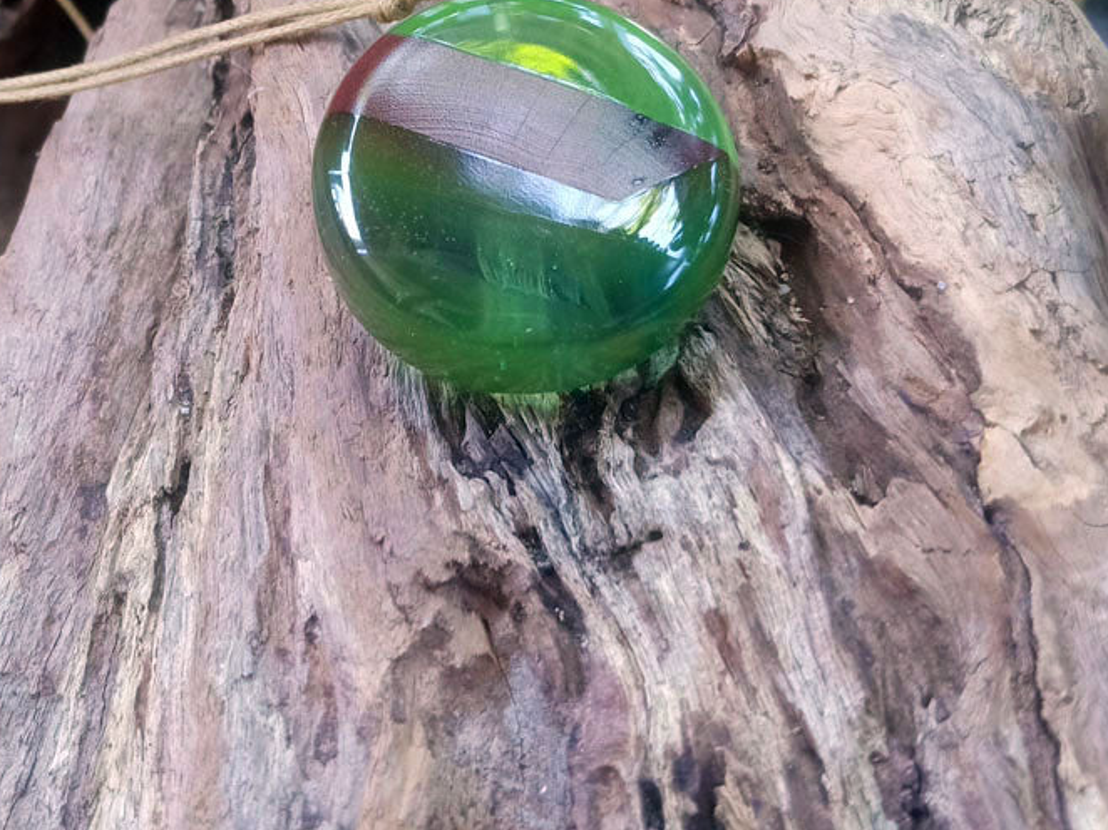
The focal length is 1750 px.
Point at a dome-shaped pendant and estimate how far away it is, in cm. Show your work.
Location: (523, 191)
Opposite edges: (315, 161), (733, 225)
Size in pixels = √((733 - 315)² + (225 - 161)²) = 423 px
Real size ≈ 3.6 cm
Depth = focal length × real size / size in pixels = 1750 × 3.6 / 423 = 14.9 cm
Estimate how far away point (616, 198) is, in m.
0.146
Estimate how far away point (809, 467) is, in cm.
14.7
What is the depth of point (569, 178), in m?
0.147
